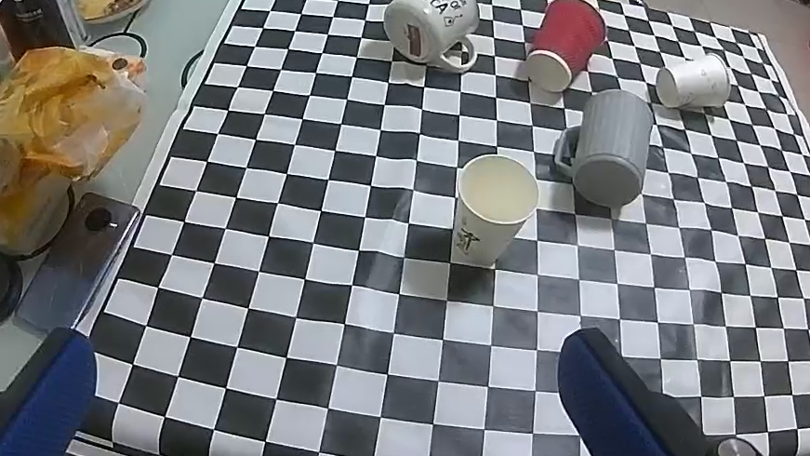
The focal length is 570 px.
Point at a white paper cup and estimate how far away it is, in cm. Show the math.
Position in the image: (497, 199)
Edge pixels: (488, 264), (502, 155)
Span in the image = √((502 - 488)² + (264 - 155)²) = 110 px
Physical span ≈ 9.7 cm
Distance from the camera = focal length × physical span / span in the image = 570 × 9.7 / 110 = 50.3 cm
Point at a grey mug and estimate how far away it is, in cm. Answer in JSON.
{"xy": [605, 153], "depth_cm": 50.0}
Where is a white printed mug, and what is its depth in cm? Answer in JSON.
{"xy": [430, 22], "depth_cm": 61.7}
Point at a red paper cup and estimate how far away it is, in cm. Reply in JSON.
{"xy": [569, 35], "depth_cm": 61.9}
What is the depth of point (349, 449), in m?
0.40
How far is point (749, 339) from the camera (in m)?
0.43
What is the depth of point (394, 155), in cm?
58.5
